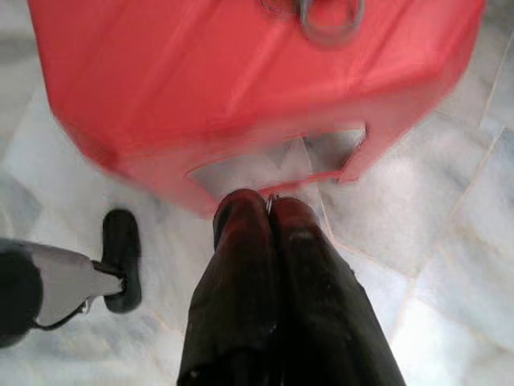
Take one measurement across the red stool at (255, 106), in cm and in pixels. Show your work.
True span ~ 26.8 cm
Opposite edges: (51, 106), (434, 106)
Apparent span = 434 - 51 = 383 px
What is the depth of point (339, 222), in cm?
62.2
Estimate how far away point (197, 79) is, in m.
0.201
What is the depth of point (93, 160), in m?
0.226
